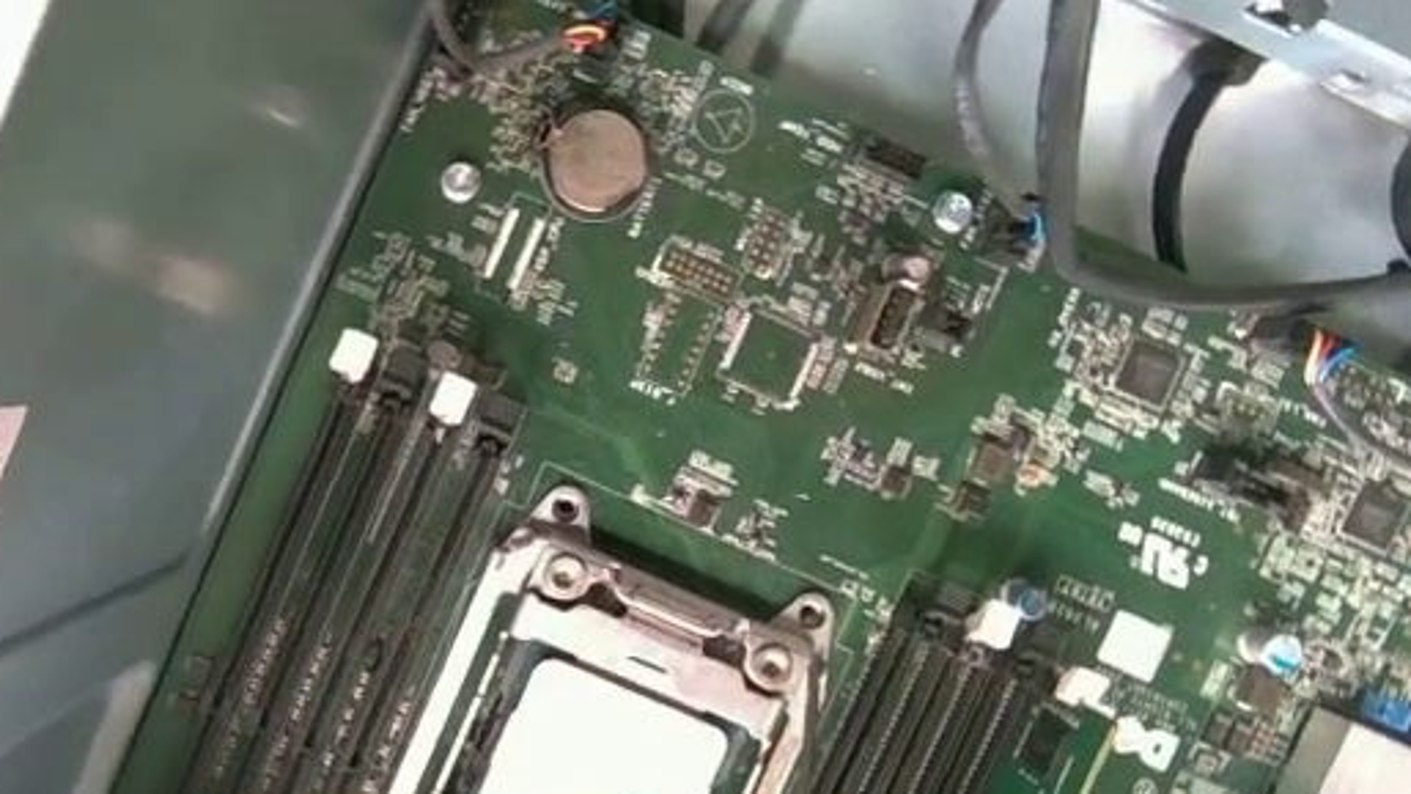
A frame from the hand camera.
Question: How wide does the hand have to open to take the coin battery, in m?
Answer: 0.020 m

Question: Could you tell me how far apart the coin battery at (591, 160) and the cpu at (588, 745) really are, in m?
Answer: 0.119 m

